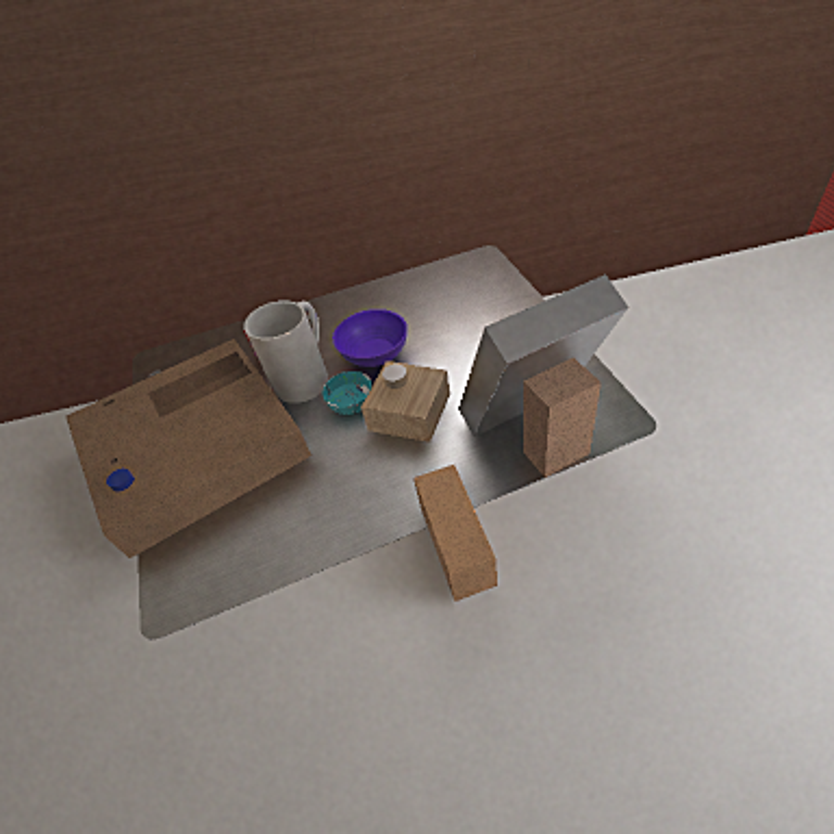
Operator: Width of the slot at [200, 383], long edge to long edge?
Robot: Around 5.2 centimeters.
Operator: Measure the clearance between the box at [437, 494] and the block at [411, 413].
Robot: Around 8.1 centimeters.
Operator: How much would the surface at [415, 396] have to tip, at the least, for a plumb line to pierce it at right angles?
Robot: Around 1°.
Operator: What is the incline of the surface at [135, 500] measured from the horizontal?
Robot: Around 1°.
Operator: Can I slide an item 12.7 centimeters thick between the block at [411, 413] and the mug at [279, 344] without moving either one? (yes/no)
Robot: No.
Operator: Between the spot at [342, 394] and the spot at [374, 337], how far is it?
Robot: Around 11.0 centimeters.
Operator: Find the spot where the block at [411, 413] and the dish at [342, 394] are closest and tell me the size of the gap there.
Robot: Around 1.1 centimeters.
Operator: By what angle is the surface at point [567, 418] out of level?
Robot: Around 90°.
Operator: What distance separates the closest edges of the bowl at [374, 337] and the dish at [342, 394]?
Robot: Around 1.2 centimeters.
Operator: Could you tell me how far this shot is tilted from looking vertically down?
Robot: Around 42°.
